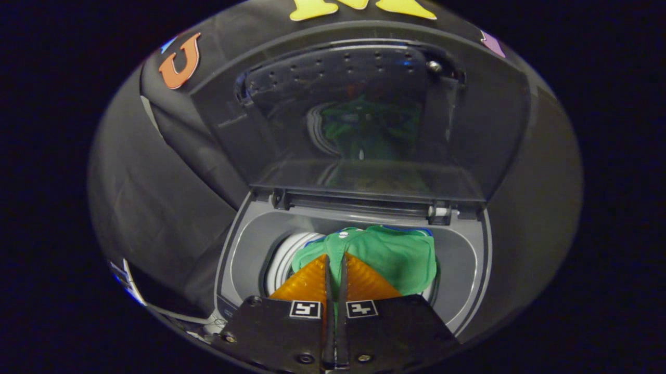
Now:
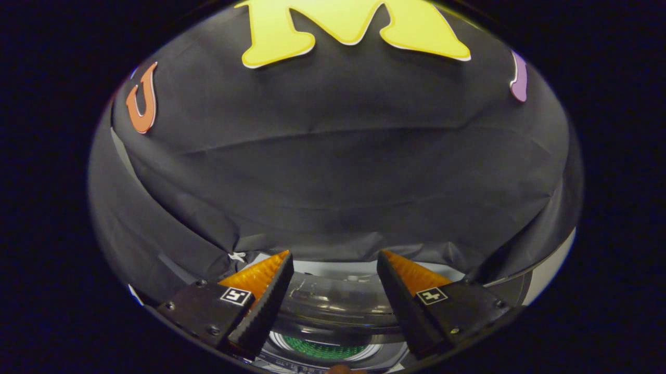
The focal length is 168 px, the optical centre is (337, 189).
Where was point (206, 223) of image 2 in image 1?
[225, 179]
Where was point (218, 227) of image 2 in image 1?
[238, 183]
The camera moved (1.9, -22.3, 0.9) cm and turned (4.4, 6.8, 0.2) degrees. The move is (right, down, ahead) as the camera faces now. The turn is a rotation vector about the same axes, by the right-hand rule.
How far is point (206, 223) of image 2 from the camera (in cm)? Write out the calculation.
Match in image 1: (225, 179)
Lens distortion: too large to triangulate
Depth by eye: about 70.4 cm
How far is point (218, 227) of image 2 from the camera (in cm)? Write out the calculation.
Match in image 1: (238, 183)
Lens distortion: too large to triangulate
Depth by eye: about 74.7 cm
